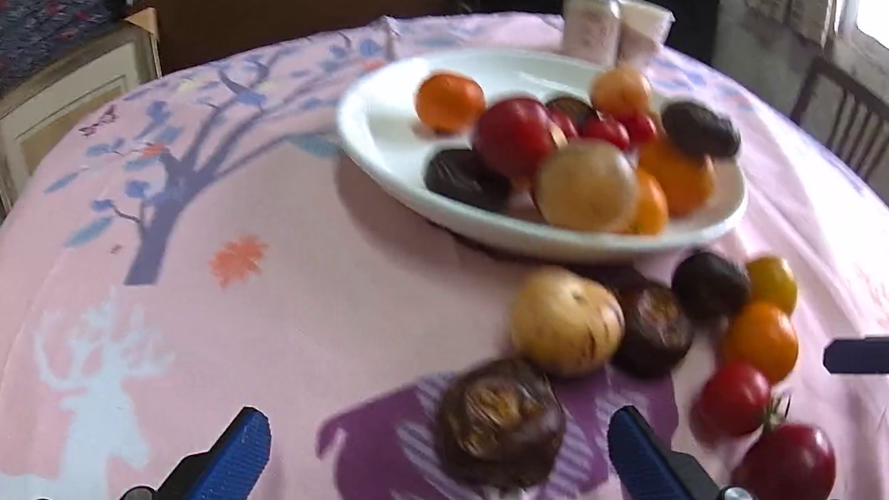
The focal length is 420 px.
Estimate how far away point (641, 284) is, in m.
0.155
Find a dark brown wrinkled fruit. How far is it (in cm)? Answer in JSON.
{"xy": [499, 429], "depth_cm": 11.7}
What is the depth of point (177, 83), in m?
0.377
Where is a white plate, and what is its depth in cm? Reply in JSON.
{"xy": [379, 124], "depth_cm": 23.9}
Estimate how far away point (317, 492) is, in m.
0.122
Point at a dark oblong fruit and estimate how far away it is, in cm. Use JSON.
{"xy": [712, 286], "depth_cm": 14.3}
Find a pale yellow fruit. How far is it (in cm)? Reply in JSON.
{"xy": [566, 319], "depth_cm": 13.0}
